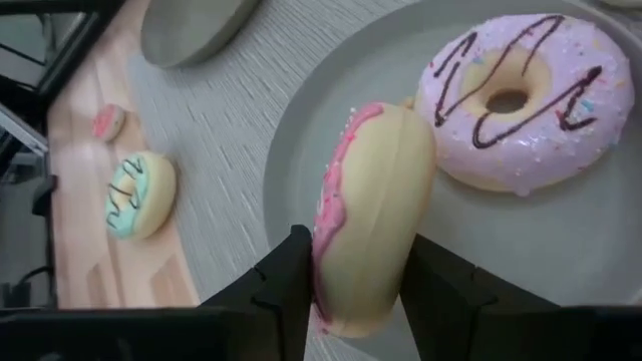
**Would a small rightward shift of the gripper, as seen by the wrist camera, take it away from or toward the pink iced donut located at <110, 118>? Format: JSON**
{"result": "away from"}

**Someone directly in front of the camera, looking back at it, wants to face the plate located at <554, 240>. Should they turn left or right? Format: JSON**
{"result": "left"}

